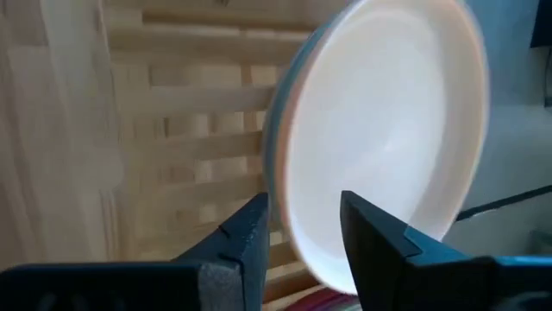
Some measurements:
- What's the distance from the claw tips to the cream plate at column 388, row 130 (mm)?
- 104 mm
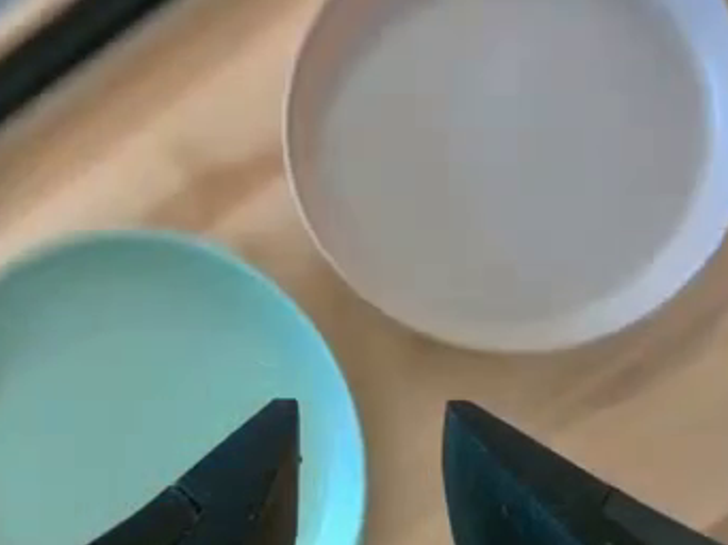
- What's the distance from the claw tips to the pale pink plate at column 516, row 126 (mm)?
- 223 mm
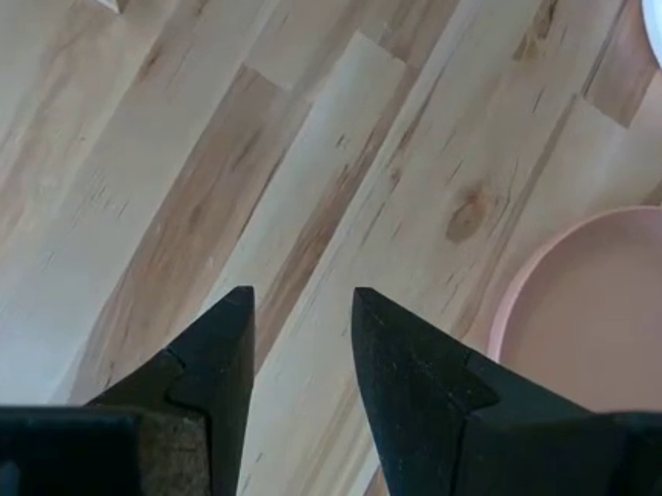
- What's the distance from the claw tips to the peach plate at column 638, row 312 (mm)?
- 296 mm
